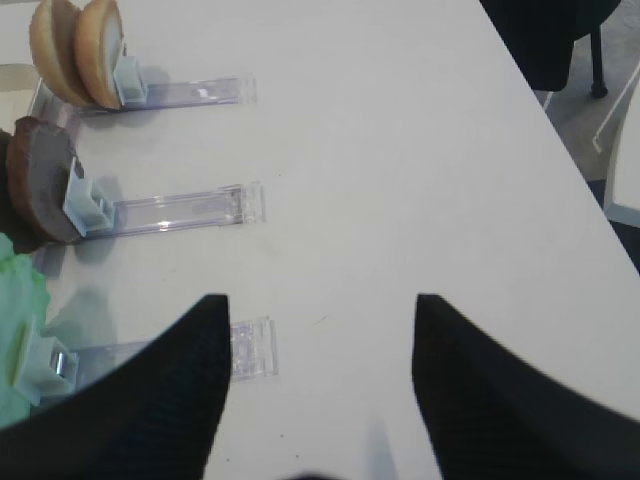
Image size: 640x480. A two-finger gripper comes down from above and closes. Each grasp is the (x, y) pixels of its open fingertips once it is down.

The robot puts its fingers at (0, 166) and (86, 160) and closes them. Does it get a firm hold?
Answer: Yes

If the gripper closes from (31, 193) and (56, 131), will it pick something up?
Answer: No

